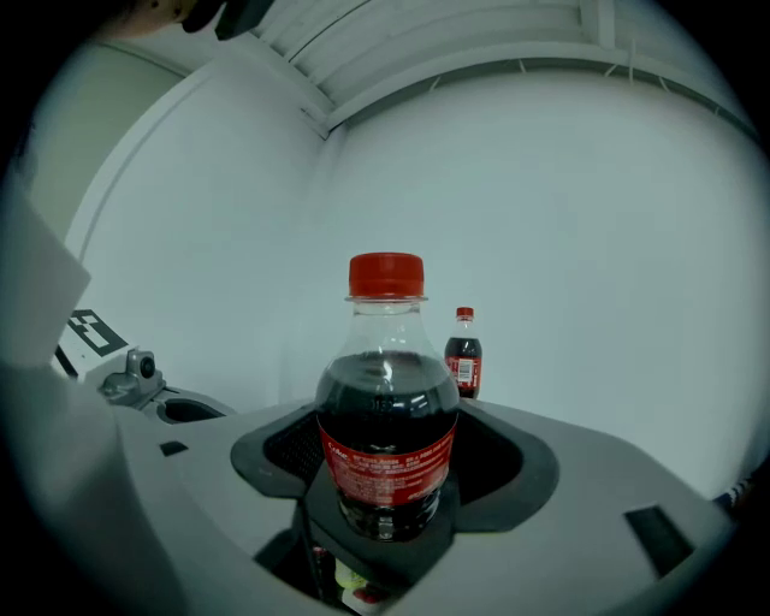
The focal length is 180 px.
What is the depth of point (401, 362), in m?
0.073
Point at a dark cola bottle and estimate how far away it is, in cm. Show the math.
Location: (463, 347)
Endpoints: (445, 353), (481, 353)
Size in pixels = 481 - 445 = 36 px
True size ≈ 5.7 cm
Distance = focal length · true size / size in pixels = 180 · 5.7 / 36 = 28.5 cm
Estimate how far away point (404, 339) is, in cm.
7.7
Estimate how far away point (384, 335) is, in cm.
7.6
